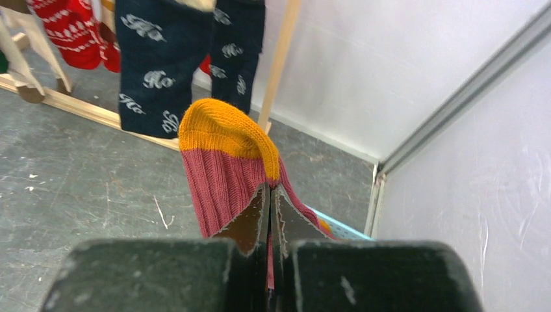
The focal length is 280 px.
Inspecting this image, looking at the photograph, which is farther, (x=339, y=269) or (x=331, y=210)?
(x=331, y=210)

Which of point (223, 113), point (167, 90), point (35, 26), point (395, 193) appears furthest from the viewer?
point (395, 193)

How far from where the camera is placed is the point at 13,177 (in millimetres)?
485

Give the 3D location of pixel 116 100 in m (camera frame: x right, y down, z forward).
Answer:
(-0.346, -0.124, 0.613)

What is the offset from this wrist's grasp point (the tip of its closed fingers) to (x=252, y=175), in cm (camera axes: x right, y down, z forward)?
(-1.0, -0.7, 0.5)

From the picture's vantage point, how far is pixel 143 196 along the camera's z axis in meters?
0.513

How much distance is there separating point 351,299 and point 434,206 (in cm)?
49.0

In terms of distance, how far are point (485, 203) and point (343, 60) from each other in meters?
0.331

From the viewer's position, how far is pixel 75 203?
1.582 ft

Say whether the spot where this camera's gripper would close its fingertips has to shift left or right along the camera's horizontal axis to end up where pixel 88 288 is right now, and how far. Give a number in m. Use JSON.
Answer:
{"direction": "left", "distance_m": 0.019}

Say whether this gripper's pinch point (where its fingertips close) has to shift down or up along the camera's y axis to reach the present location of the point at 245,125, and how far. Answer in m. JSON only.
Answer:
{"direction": "up", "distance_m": 0.032}

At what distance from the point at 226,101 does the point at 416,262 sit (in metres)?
0.419

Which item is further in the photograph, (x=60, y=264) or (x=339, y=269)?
(x=60, y=264)

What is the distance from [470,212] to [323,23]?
0.374 m

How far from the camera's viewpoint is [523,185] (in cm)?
31.0

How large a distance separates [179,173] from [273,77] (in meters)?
0.304

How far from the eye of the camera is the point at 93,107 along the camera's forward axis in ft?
1.771

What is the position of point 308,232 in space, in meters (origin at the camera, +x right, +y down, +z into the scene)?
(0.010, 0.022, 0.084)

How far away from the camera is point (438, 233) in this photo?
1.347ft

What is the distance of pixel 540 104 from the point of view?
336mm

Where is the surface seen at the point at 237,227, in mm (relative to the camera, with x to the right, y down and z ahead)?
(-11, 22, 88)

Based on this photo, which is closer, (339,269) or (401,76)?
(339,269)

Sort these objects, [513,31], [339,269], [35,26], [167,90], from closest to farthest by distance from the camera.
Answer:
[339,269] → [167,90] → [513,31] → [35,26]

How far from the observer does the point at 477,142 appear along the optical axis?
1.372 ft

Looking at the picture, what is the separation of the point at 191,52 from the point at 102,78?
1.712 ft

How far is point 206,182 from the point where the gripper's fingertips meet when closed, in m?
0.035

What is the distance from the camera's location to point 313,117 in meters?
0.663
